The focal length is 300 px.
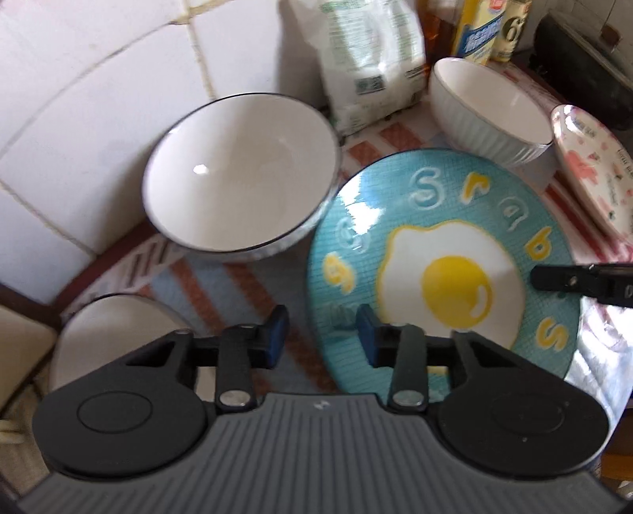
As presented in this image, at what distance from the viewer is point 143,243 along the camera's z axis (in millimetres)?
206

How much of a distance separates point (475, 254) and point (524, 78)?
34.8 centimetres

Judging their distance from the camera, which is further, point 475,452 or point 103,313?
point 103,313

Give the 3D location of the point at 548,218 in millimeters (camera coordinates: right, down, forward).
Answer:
(179, -21, 180)

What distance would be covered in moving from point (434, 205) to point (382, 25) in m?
0.151

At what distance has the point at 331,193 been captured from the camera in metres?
0.158

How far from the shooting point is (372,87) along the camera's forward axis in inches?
8.09

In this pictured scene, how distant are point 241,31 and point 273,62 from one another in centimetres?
4.3

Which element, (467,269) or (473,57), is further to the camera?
(473,57)

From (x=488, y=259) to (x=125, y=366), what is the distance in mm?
226

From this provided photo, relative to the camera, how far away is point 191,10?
11.5cm

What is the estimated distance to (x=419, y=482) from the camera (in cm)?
3.6

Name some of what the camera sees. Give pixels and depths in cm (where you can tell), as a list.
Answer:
- white ribbed bowl [241, 185]: 20.0 cm
- white packet [367, 63]: 19.1 cm
- teal fried-egg plate [447, 253]: 20.0 cm
- black pot [585, 67]
- white rabbit plate [594, 166]

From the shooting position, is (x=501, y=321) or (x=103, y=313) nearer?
(x=103, y=313)

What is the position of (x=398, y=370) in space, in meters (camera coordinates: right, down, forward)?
(0.021, 0.033, 0.071)

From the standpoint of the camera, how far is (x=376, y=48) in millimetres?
189

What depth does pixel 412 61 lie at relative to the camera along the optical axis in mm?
213

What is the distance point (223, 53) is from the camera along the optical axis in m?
0.157
